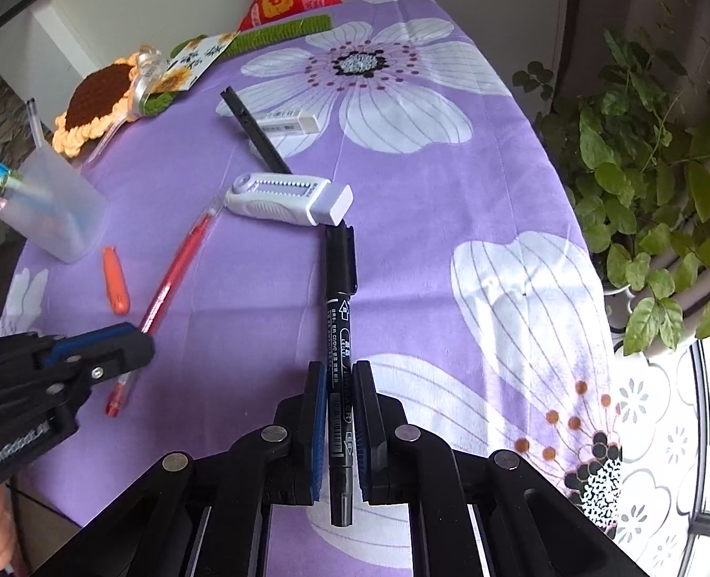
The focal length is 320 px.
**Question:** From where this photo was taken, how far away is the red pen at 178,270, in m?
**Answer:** 0.170 metres

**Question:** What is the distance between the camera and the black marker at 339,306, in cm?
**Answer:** 13.6 centimetres

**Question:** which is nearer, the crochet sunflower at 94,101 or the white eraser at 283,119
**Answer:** The white eraser

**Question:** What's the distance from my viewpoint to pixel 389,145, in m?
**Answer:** 0.182 metres

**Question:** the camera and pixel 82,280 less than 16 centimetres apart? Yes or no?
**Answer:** No

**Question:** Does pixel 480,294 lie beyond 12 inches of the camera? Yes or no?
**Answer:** No

